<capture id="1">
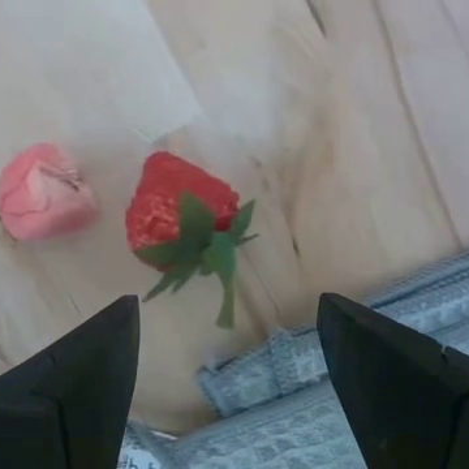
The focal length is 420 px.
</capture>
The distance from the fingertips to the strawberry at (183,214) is 3 cm.
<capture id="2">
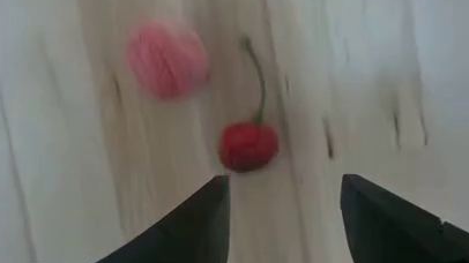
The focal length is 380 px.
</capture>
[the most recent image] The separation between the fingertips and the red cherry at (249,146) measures 3 cm.
